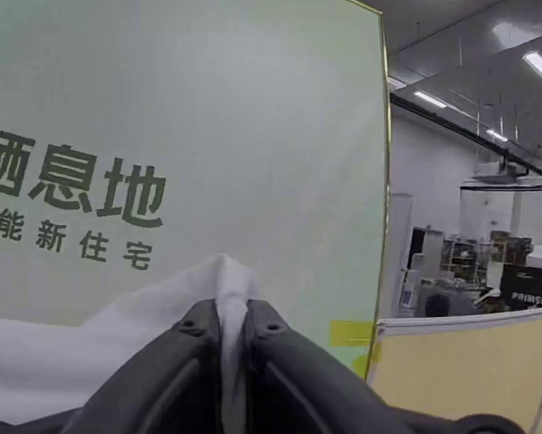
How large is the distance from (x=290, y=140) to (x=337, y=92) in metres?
0.156

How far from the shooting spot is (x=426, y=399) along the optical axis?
710 millimetres

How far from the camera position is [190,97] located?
525mm

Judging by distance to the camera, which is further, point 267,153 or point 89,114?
point 267,153

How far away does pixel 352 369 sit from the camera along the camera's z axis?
62.3cm

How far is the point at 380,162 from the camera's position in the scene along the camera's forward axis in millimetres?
681

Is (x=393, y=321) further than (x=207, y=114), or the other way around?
(x=393, y=321)

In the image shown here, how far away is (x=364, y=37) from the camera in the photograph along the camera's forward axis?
27.51 inches

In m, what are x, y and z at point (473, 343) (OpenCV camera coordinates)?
(0.521, 0.345, 0.777)

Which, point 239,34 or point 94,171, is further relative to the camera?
point 239,34

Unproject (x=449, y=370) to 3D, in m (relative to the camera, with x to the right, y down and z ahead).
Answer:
(0.437, 0.390, 0.743)

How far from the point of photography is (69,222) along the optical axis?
0.439 m

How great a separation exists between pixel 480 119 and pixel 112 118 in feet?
27.125

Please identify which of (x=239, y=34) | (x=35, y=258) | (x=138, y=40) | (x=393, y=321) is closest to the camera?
(x=35, y=258)

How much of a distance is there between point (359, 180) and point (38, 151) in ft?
1.839

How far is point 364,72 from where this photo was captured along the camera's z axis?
686 millimetres

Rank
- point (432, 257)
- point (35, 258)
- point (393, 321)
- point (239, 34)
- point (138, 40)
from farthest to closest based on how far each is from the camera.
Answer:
1. point (432, 257)
2. point (393, 321)
3. point (239, 34)
4. point (138, 40)
5. point (35, 258)

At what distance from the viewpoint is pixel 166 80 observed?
1.669 feet

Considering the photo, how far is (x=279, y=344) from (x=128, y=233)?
44.0 centimetres

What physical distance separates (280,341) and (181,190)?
0.452m

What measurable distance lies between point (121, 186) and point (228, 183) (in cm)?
16.7

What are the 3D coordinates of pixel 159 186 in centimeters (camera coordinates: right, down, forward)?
(-16.7, -4.3, 49.8)

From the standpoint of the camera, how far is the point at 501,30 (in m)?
4.271
